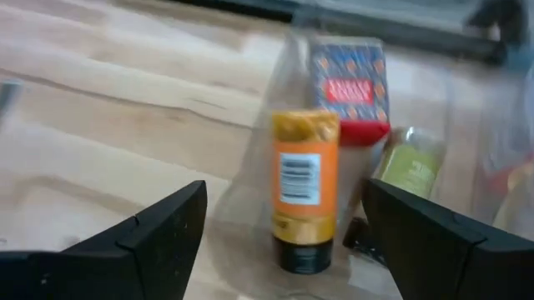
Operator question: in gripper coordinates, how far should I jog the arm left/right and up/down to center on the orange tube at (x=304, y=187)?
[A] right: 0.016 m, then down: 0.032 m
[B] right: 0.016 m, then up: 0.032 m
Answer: [A]
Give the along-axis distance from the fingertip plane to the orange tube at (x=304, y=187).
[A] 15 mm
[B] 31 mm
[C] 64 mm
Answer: [C]
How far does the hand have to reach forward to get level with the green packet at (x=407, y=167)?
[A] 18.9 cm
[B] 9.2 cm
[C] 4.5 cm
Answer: [B]
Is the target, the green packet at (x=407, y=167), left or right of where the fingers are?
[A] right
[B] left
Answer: [A]
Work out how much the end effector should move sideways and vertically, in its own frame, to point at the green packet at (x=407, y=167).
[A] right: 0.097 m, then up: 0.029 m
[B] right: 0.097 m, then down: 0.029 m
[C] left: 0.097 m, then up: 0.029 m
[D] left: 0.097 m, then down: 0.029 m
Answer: [B]
